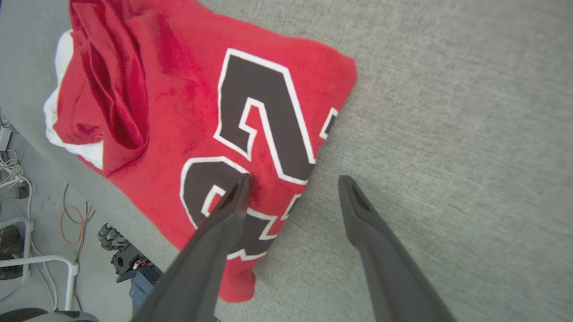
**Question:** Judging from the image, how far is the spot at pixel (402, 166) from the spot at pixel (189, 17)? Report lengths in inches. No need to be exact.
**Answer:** 6 inches

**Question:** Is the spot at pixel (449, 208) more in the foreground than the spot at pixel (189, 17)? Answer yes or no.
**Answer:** yes

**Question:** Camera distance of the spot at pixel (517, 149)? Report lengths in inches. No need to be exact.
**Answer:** 4 inches

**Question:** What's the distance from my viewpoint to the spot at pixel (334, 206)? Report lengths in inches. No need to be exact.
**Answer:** 5 inches

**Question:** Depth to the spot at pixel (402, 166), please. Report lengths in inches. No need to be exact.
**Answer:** 4 inches

